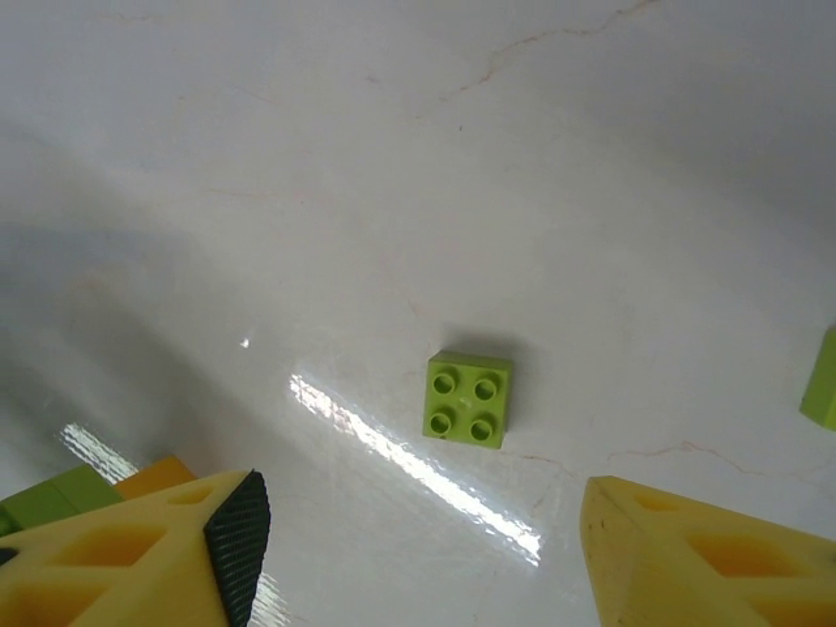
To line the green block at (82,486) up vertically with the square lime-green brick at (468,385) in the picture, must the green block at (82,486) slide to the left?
no
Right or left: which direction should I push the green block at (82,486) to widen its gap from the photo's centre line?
left
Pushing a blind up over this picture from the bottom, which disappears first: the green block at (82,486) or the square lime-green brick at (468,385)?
the green block
